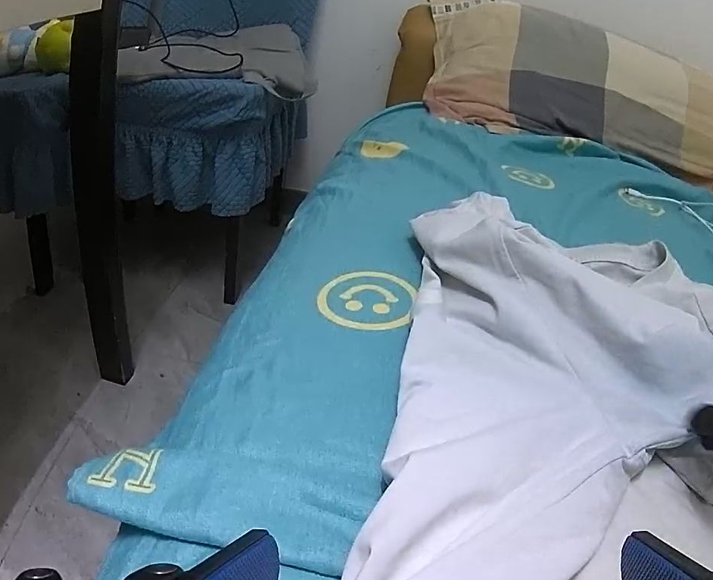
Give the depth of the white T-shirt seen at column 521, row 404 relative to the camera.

29.5 centimeters.

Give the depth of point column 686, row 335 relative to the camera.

30.3 centimeters.

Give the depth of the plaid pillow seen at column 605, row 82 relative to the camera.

89.9 centimeters.

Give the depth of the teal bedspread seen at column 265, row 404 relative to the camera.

31.2 centimeters.

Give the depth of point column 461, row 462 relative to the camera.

23.9 centimeters.

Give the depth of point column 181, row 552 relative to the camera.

22.6 centimeters.

